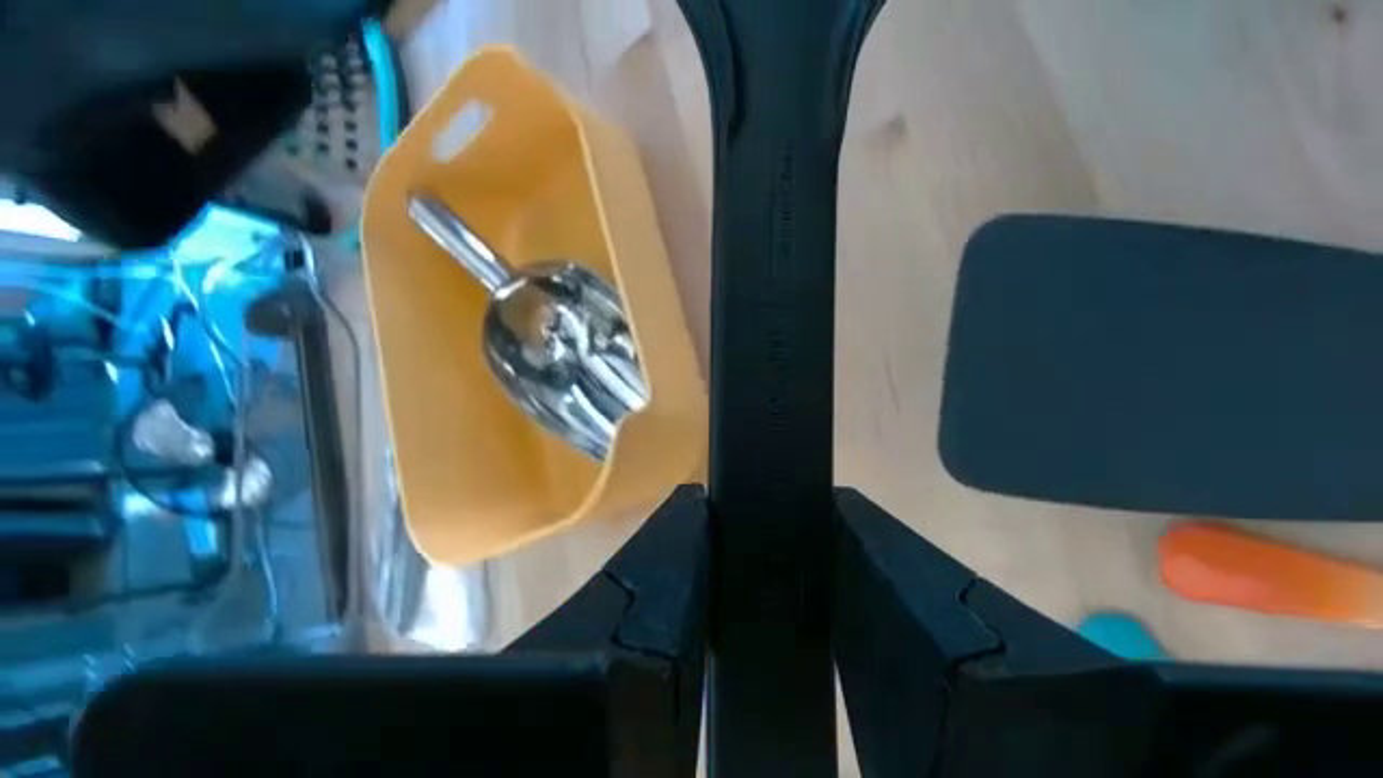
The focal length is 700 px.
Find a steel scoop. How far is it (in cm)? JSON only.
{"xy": [560, 344], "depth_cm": 31.8}
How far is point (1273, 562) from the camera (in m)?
0.185
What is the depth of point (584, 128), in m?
0.296
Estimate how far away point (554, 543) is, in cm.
37.7
